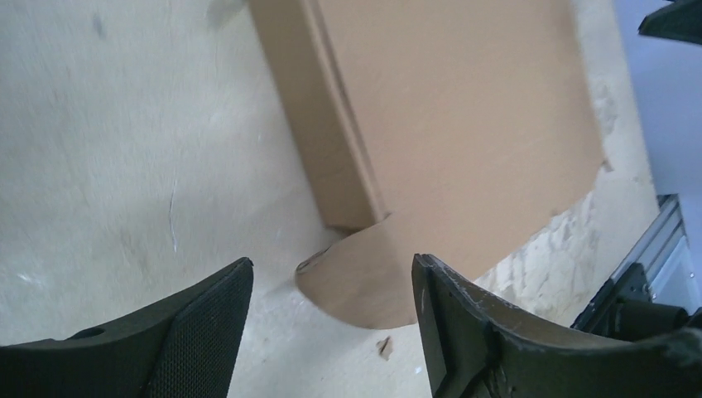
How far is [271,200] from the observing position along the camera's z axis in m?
0.217

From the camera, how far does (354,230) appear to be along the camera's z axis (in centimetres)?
20.7

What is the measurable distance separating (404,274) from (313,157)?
86 millimetres

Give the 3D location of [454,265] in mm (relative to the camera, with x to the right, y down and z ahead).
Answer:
(58, 38, 207)

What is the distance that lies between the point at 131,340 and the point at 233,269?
0.192 ft

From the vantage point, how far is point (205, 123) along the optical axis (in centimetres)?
19.8

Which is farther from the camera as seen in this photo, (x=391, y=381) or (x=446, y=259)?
(x=391, y=381)

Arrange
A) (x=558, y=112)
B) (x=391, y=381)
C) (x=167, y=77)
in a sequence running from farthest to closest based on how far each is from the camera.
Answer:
1. (x=558, y=112)
2. (x=391, y=381)
3. (x=167, y=77)

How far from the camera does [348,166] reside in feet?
0.611

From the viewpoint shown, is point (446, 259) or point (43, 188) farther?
point (446, 259)

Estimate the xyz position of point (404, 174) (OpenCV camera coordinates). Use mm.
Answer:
(26, -14, 192)

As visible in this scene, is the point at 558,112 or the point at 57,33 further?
the point at 558,112

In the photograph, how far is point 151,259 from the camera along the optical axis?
181mm

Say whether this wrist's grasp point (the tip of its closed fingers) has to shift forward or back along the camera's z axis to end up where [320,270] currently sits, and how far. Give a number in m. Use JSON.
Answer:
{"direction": "forward", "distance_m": 0.031}

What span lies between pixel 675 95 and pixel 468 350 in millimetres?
675

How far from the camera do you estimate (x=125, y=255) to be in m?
0.175

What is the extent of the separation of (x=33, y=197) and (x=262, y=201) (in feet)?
0.343

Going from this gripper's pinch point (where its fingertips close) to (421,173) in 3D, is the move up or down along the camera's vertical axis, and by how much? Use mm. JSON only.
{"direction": "up", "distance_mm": 39}

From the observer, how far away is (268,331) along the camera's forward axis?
0.211m

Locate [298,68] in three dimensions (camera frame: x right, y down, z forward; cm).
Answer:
(-3.1, -7.1, 19.2)

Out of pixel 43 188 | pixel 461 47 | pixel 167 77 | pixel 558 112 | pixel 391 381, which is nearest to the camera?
pixel 43 188

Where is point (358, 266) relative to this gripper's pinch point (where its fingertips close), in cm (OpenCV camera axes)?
(0.9, 0.9, 3.3)

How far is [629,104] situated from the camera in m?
0.520

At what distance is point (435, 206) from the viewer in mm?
202

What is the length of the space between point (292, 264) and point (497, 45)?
201mm

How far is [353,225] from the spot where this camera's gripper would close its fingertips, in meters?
0.057
